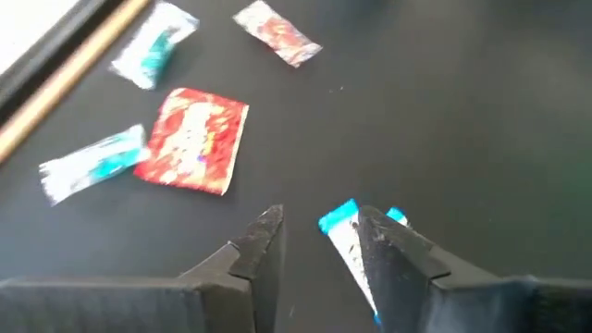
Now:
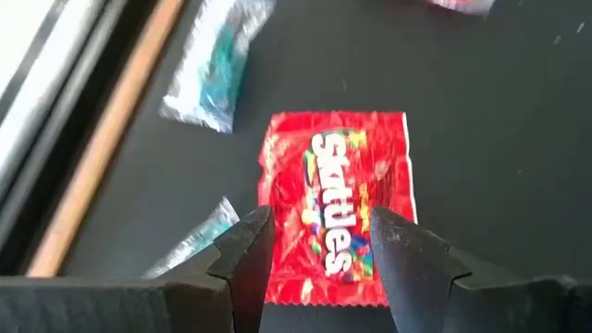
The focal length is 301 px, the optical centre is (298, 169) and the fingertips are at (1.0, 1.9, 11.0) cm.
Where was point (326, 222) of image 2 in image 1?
[185, 146]
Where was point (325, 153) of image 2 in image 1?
[197, 112]
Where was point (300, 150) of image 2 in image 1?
[185, 108]
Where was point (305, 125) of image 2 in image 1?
[193, 97]
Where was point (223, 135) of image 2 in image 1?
[144, 90]
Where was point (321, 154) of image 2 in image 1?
[195, 112]
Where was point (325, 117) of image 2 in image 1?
[205, 95]
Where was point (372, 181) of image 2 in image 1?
[217, 132]
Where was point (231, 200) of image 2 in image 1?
[140, 125]
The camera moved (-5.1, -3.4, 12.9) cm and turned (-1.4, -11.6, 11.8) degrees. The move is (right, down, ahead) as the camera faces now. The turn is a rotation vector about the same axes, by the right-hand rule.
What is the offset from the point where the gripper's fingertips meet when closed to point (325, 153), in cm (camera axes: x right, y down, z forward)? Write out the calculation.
Match in image 1: (197, 112)
Lens distortion: small
Corrected for the turn = (197, 112) rotated by (1.4, 11.6, -11.8) degrees = (251, 122)
Shift in x = 251 - 325 = -74 px
Pixels from centre = 251 - 298 = -47 px
Depth = (focal length * move right - pixels from centre * move ahead) / shift = (301 * (-5.1) - (-47) * 12.9) / (-74) = (-1535.1 - (-606.3)) / (-74) = -928.8 / (-74) = 12.6 cm
Right of the camera = (x - centre x) * depth / focal length = (325 - 298) * 12.6 / 301 = 1.1 cm
Down from the camera = (y - centre y) * depth / focal length = (153 - 169) * 12.6 / 301 = -0.7 cm
Offset = (right, down, depth) - fingertips = (1.1, -0.7, 12.6) - (1.0, 1.9, 11.0) = (0.1, -2.6, 1.6) cm
If I closed now, would that point be between the fingertips? no
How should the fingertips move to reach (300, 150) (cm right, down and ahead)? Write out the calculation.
Match in image 1: (185, 108)
Lens distortion: small
Corrected for the turn = (185, 108) rotated by (1.4, 11.6, -11.8) degrees = (240, 121)
Shift in x = 240 - 300 = -60 px
Pixels from centre = 240 - 298 = -58 px
Depth = (focal length * move right - pixels from centre * move ahead) / shift = (301 * (-5.1) - (-58) * 12.9) / (-60) = (-1535.1 - (-748.2)) / (-60) = -786.9 / (-60) = 13.1 cm
Right of the camera = (x - centre x) * depth / focal length = (300 - 298) * 13.1 / 301 = 0.1 cm
Down from the camera = (y - centre y) * depth / focal length = (150 - 169) * 13.1 / 301 = -0.8 cm
Offset = (right, down, depth) - fingertips = (0.1, -0.8, 13.1) - (1.0, 1.9, 11.0) = (-0.9, -2.7, 2.1) cm
If I closed now, would that point be between the fingertips? no
